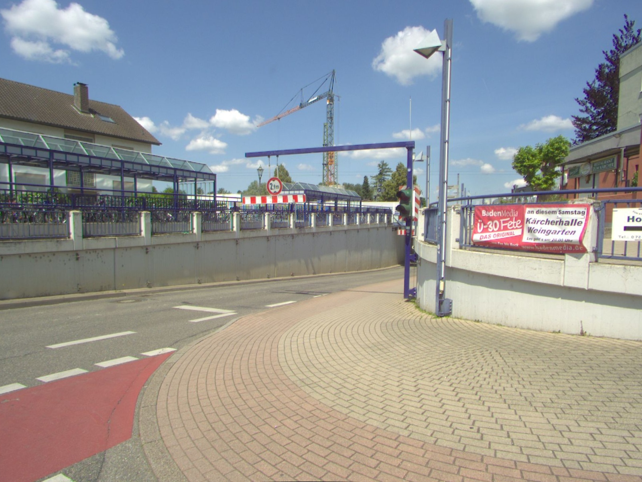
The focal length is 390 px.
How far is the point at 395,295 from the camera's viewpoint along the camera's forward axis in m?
14.2

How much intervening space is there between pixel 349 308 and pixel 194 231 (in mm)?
8792

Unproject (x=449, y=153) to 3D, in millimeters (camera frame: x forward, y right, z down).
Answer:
(7782, 2484, -1635)

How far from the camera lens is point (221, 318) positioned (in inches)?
358

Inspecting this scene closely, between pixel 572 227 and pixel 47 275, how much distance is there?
42.1 feet

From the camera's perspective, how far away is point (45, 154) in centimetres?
1343

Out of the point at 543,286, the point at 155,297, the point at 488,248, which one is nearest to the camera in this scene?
the point at 543,286

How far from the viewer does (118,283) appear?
13266mm

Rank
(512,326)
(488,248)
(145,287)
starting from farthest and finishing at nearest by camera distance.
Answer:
1. (145,287)
2. (488,248)
3. (512,326)

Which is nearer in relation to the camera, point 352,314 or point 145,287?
point 352,314

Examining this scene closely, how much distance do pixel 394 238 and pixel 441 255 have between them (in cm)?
3498

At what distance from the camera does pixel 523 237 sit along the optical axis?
6.25m

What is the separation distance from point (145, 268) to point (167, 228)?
185 centimetres

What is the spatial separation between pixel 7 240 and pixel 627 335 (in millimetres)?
13303

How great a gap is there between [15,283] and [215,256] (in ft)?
25.9

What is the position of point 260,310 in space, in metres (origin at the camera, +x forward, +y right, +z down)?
(10.60, -1.65, 1.81)

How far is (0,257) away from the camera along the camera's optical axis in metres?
10.2

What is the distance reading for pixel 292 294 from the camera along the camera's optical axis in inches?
587

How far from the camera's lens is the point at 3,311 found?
9.43 metres

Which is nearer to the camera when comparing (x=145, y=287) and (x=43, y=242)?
(x=43, y=242)

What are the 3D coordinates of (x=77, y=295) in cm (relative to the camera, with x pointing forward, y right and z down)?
(1155, -730, 158)

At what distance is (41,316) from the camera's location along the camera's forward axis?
887cm

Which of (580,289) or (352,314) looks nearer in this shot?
(580,289)
